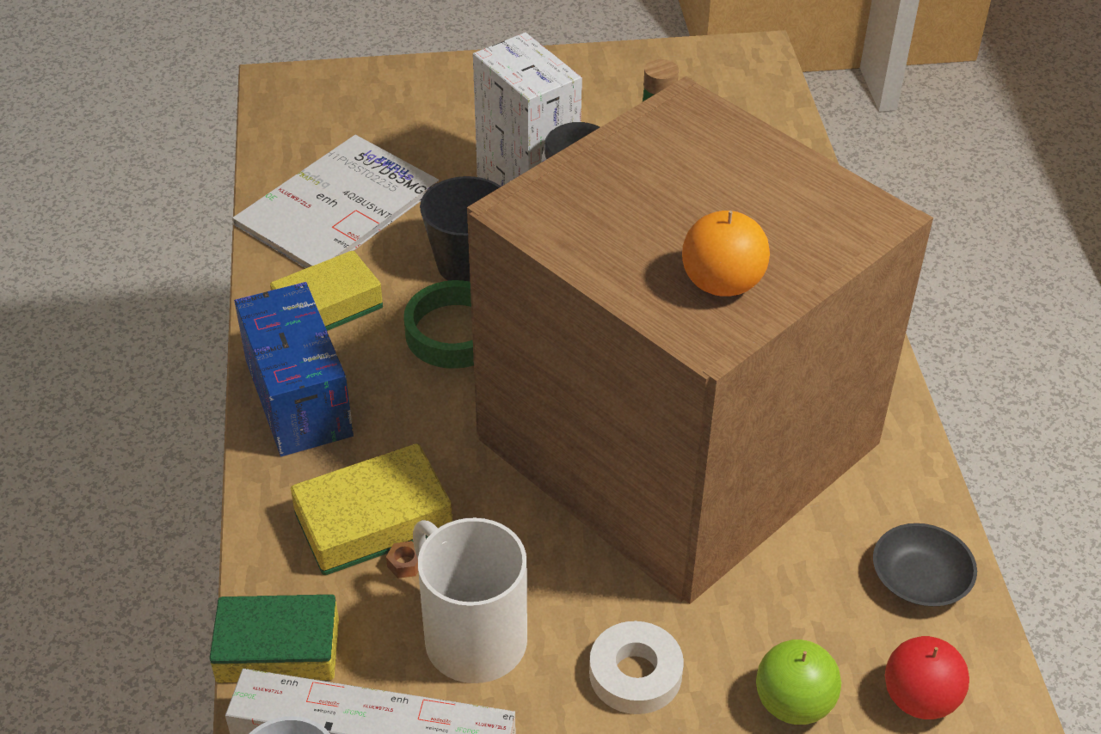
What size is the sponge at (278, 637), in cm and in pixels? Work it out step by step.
Real size: about 9.4 cm
Edges: (212, 639), (336, 637)
Size in the image = sqrt((336 - 212)^2 + (639 - 637)^2) = 124 px
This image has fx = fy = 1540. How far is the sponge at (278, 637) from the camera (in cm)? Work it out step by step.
Distance = focal length * real size / size in the image = 1540 * 9.4 / 124 = 116.7 cm
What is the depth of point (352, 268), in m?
1.46
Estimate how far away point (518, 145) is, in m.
1.49
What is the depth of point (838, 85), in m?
2.92
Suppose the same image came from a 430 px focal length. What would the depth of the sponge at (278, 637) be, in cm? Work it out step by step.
Distance = focal length * real size / size in the image = 430 * 9.4 / 124 = 32.6 cm
